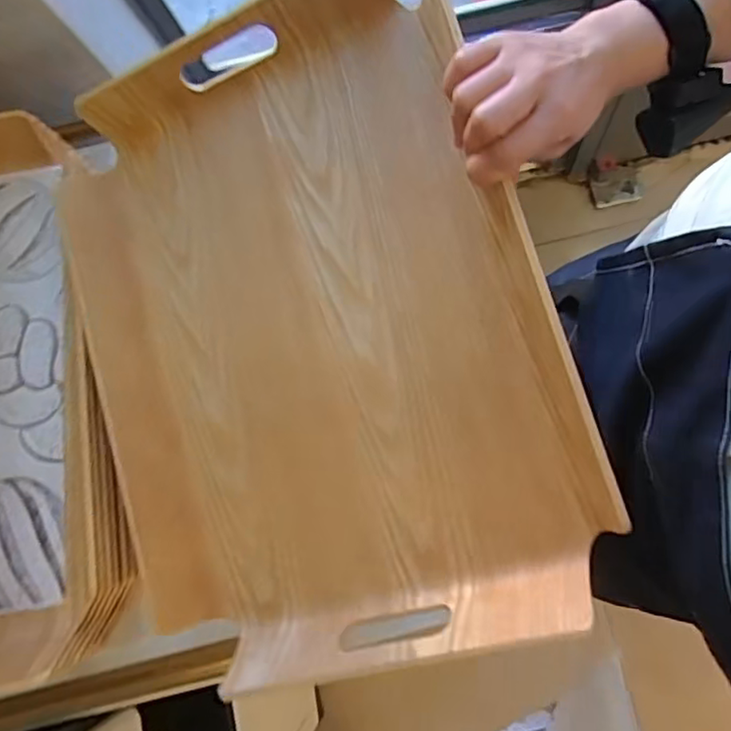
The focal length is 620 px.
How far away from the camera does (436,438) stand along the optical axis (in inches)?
16.40

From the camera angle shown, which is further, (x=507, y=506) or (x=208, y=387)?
(x=208, y=387)

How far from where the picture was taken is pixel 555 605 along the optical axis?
14.02 inches

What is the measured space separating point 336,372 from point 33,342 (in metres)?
0.274

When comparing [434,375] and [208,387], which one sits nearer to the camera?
[434,375]

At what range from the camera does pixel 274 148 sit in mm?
441

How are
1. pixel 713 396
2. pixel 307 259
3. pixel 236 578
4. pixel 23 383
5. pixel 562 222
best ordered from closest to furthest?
pixel 713 396, pixel 307 259, pixel 236 578, pixel 23 383, pixel 562 222

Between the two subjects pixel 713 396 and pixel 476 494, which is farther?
pixel 476 494

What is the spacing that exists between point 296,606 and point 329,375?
16.0 cm

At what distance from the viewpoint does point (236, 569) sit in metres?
0.478

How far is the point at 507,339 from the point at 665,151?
0.163 m

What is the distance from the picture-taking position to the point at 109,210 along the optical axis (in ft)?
1.634

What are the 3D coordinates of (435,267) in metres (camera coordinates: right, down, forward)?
(0.048, -0.066, 0.403)

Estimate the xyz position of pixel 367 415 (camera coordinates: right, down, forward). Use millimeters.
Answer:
(3, 32, 432)

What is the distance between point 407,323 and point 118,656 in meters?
0.392

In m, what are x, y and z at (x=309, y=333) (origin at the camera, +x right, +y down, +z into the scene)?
(-0.038, -0.024, 0.441)

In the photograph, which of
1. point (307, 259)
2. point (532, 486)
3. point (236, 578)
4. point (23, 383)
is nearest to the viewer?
point (532, 486)

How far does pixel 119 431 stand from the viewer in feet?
1.598

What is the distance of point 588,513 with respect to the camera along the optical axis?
1.186 feet

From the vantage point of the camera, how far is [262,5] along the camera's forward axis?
0.403m

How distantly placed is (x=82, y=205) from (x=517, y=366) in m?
0.350

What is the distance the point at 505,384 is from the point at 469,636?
0.486ft

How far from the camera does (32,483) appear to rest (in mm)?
524
